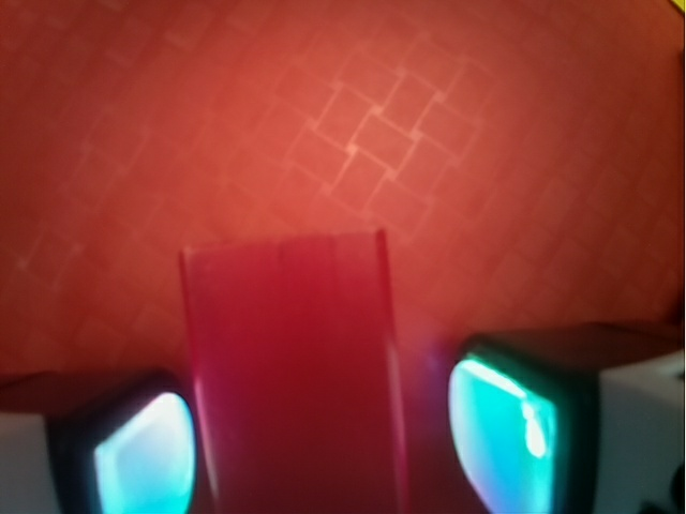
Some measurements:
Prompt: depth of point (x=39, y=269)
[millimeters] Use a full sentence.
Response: The range from the camera to point (x=39, y=269) is 60 millimeters.

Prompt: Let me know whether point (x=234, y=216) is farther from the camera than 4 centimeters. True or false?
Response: True

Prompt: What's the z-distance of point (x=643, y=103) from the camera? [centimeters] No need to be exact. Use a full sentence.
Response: The distance from the camera to point (x=643, y=103) is 6 centimeters.

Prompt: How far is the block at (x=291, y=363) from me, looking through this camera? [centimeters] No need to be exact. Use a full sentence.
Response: The distance from the camera to the block at (x=291, y=363) is 5 centimeters.

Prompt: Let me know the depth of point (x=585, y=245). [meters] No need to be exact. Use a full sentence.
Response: Along the camera's viewing axis, point (x=585, y=245) is 0.06 meters out.

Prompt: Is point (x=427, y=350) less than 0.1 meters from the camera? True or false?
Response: True

